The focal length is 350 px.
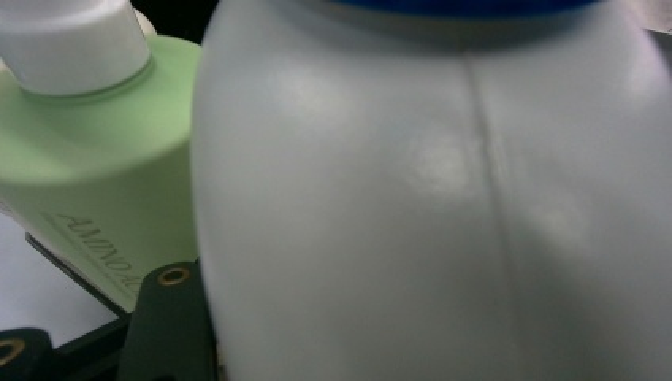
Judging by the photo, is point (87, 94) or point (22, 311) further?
point (22, 311)

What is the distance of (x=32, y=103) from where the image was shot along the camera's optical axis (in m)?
0.098

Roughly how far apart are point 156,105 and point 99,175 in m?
0.026

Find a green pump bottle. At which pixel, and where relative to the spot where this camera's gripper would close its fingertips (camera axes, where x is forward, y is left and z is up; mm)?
(103, 173), offset (-21, 71, 11)

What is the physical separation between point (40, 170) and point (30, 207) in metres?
0.013

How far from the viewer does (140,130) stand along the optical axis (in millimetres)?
98

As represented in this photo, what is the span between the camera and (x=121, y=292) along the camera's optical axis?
116 millimetres

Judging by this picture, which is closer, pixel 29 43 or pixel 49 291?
pixel 29 43

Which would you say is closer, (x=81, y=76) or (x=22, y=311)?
(x=81, y=76)

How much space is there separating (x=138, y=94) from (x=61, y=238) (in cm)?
5.1

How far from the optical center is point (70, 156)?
9.2 cm

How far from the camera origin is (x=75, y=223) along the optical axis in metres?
0.099

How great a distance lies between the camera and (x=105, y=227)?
10.2cm

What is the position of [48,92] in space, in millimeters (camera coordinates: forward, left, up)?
(97, 81, 27)

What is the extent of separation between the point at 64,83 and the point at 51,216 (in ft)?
0.124

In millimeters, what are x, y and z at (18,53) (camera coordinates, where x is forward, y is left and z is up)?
(90, 83, 36)

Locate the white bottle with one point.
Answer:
[444, 207]

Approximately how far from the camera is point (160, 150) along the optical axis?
0.316 feet

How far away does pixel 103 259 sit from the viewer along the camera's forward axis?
0.114m
